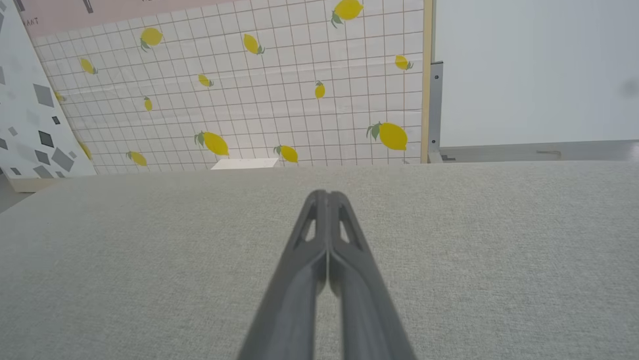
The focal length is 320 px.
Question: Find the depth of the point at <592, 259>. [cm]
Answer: Approx. 26.7 centimetres.

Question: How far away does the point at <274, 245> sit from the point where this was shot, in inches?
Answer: Approx. 13.2 inches.

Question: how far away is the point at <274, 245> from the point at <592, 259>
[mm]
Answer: Approx. 282 millimetres.

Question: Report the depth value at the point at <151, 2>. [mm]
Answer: Approx. 874 millimetres.

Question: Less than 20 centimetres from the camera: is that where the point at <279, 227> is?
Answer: No.

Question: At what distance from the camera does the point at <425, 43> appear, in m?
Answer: Approx. 0.802 metres.

